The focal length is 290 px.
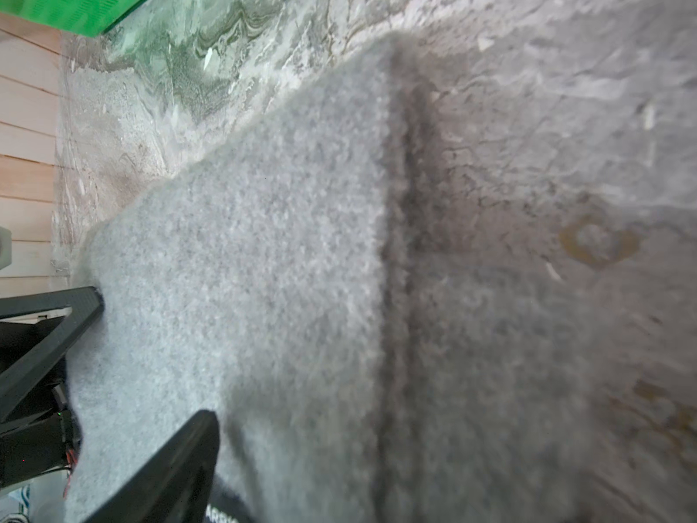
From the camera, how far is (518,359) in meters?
0.088

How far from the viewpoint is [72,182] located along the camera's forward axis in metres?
0.394

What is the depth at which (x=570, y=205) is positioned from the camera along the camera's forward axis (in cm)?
8.2

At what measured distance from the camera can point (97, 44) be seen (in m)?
0.328

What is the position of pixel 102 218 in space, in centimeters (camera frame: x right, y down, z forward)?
(-28.4, -4.6, 31.7)

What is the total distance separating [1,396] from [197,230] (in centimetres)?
12.8

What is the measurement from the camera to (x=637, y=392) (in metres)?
0.074

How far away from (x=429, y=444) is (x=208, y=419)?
0.069 m

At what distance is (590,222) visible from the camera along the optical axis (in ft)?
0.260

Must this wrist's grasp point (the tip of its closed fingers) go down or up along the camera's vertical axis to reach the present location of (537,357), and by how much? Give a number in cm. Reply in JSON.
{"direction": "up", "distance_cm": 2.5}

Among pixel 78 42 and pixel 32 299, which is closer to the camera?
pixel 32 299

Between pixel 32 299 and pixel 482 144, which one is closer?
pixel 482 144

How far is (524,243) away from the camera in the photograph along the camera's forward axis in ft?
0.286

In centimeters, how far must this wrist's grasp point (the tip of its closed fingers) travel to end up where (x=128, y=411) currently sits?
12.8

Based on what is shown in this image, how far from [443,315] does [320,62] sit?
11.4 cm

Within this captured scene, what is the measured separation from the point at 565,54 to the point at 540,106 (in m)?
0.013

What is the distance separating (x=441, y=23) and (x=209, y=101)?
0.492ft

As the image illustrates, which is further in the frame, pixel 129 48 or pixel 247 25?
pixel 129 48

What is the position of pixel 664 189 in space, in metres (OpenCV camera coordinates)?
(0.072, -0.015, 0.072)

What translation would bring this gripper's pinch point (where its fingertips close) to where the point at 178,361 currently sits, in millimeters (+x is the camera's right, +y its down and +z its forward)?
(-67, -10, 25)

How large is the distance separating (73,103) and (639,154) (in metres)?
0.602

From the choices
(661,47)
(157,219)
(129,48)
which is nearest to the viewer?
(661,47)

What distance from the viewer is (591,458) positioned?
0.079 m

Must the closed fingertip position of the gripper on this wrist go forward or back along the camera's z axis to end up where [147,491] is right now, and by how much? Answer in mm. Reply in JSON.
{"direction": "back", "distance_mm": 37}

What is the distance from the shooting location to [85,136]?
356 millimetres

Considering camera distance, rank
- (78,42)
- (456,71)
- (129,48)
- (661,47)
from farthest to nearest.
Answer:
(78,42)
(129,48)
(456,71)
(661,47)

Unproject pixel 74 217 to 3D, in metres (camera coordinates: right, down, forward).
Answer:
(-0.391, -0.058, 0.390)
